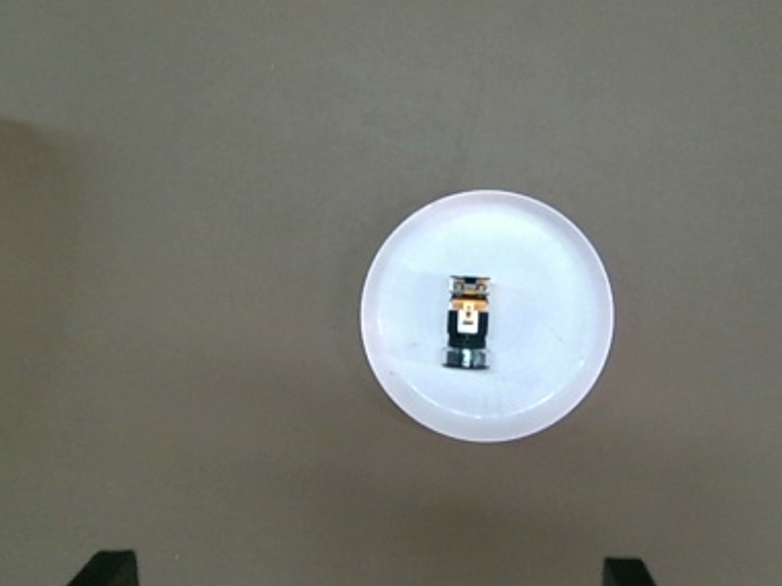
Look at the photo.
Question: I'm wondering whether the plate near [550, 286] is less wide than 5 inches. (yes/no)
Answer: No

